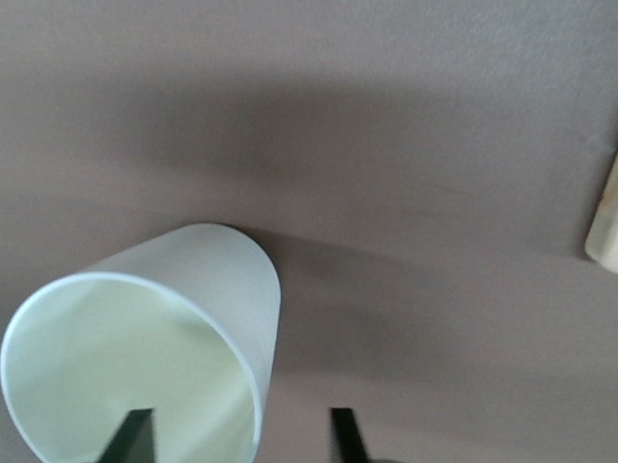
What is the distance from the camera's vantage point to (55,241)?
0.22 metres

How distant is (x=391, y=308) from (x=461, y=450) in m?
0.07

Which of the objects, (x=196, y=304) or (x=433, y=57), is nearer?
(x=196, y=304)

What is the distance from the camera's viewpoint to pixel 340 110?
7.29 inches

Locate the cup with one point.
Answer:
(193, 310)

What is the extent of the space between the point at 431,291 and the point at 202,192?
9.8cm

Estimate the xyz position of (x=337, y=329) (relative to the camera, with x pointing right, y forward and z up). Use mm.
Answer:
(12, 210, -41)

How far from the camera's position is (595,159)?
0.18 meters

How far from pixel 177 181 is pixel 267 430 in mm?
120

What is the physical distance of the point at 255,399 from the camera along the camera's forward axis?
12.9 cm

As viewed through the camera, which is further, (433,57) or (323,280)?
(323,280)

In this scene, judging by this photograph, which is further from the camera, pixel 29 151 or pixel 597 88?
pixel 29 151

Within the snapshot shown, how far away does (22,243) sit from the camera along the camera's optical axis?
219mm

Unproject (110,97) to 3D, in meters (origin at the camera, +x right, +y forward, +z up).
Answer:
(-0.077, 0.194, 0.052)

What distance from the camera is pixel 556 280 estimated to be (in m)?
0.19

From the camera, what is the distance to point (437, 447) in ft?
0.72

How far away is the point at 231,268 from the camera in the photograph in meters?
0.16

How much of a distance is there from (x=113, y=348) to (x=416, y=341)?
118mm
